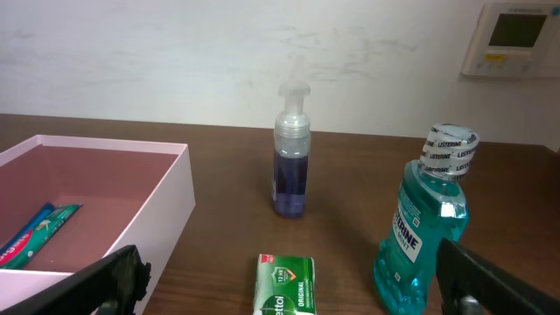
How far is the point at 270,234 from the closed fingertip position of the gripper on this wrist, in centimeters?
25.7

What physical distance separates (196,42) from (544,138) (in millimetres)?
774

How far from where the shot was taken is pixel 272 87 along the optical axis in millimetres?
595

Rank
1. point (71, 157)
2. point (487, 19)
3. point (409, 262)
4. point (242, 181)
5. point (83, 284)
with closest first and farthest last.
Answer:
point (83, 284) < point (409, 262) < point (71, 157) < point (242, 181) < point (487, 19)

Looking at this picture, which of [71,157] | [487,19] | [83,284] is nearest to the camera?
[83,284]

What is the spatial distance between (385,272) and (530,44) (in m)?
0.56

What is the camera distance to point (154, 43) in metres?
0.56

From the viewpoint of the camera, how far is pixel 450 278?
7.9 centimetres

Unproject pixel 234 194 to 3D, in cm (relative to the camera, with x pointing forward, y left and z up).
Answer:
(41.4, 6.2, -5.6)

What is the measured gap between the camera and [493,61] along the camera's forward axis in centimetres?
55.0

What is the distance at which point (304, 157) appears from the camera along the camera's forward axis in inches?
13.52

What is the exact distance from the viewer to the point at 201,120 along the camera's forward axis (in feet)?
2.08

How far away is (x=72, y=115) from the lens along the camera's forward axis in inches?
25.42

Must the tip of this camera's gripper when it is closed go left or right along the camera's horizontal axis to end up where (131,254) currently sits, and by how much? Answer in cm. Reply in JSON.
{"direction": "left", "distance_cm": 4.3}

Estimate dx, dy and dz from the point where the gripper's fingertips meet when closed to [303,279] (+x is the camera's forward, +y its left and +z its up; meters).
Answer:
(0.158, -0.023, -0.075)

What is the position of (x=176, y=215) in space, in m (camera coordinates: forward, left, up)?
(0.321, 0.115, -0.067)

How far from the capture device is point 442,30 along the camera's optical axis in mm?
532

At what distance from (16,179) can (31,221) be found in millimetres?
53

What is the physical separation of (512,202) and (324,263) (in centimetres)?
33.4

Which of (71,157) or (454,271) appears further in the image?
(71,157)

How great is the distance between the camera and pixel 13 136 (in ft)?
1.80

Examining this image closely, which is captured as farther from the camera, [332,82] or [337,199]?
[332,82]

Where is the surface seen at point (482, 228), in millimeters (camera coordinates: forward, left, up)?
(372, -271, -96)

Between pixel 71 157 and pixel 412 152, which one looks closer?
pixel 71 157

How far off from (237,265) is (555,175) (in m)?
0.59

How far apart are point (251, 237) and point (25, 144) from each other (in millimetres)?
291

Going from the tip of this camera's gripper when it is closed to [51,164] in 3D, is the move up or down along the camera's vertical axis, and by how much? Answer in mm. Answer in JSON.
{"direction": "up", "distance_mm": 25}
